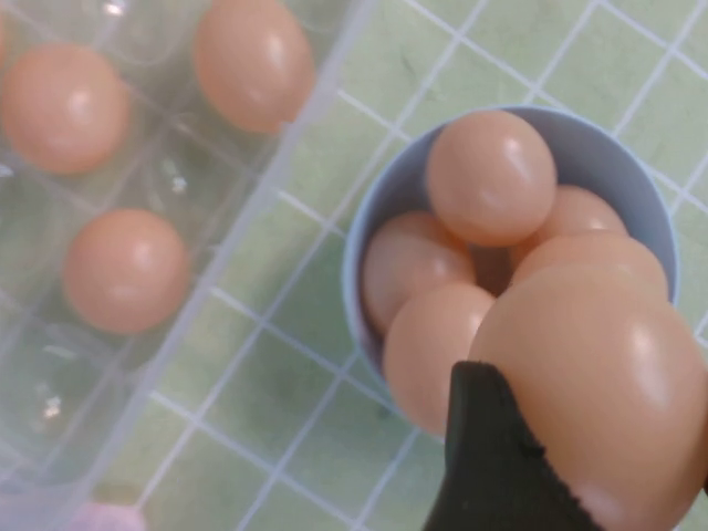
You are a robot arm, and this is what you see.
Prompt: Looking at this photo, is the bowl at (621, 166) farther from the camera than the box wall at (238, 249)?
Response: no

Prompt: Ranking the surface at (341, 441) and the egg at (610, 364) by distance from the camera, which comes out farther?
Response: the surface at (341, 441)

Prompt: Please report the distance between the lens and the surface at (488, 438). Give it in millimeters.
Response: about 85 millimeters

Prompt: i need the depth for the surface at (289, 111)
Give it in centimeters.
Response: about 24.3 centimeters

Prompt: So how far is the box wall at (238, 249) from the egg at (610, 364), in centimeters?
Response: about 19.1 centimeters

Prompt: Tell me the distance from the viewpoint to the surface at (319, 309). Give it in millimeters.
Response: about 280 millimeters

